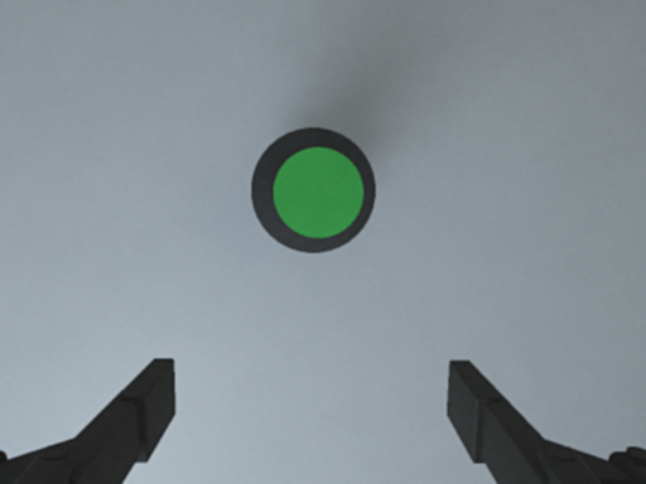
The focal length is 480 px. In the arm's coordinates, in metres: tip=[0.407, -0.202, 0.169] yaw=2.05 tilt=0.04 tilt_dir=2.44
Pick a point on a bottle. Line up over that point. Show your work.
Bottle: pixel (313, 189)
Going straight down, the gripper lands at: (303, 281)
Offset right in the image ≈ 0.000 m
Offset up in the image ≈ 0.059 m
Image right, in the arm's axes = (cos(yaw), sin(yaw)) = (cos(2.05), sin(2.05)) = (-0.461, 0.887)
Image up, in the arm's axes = (-sin(yaw), cos(yaw)) = (-0.887, -0.461)
Move = offset right × image right + offset up × image up = 0.000 × (-0.461, 0.887) + 0.059 × (-0.887, -0.461) = (-0.052, -0.027) m
Target = tip + move = (0.407, -0.202) + (-0.052, -0.027) = (0.355, -0.229) m
Length of the move = √((-0.052)² + (-0.027)²) = 0.059 m
Lined up already (within 0.02 m)? 0.059 ≥ 0.02, so no
